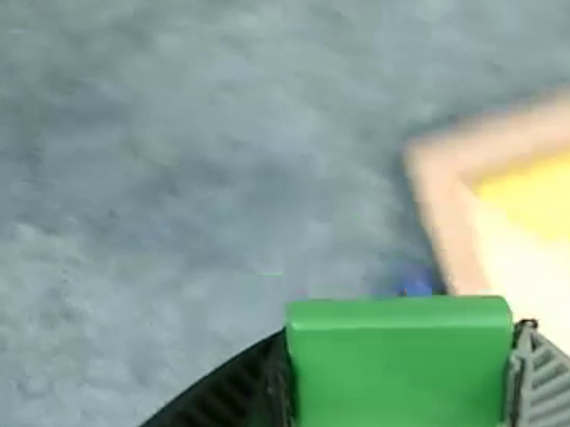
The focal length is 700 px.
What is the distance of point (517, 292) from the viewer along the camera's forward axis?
0.531 feet

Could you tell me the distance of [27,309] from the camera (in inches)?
7.19

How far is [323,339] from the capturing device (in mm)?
117

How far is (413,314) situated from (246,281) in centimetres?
6.5

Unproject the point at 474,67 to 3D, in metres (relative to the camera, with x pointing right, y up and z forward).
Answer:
(0.039, 0.030, 0.146)

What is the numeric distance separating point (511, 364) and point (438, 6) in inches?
2.87

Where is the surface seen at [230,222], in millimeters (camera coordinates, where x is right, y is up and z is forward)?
(-13, -2, 166)

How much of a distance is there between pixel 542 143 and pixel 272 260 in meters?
0.067

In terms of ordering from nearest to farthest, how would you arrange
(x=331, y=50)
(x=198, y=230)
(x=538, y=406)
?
1. (x=538, y=406)
2. (x=331, y=50)
3. (x=198, y=230)

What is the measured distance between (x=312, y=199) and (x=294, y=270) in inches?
0.77

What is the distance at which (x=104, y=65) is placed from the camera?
154mm

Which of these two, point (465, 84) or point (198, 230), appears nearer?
point (465, 84)

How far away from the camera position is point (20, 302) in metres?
0.182

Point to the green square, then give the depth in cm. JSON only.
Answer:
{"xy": [393, 413], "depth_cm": 12.2}

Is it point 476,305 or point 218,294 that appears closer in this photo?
point 476,305

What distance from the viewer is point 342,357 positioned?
0.387 ft

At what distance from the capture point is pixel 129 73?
15.4 cm

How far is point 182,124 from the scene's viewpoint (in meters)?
0.157
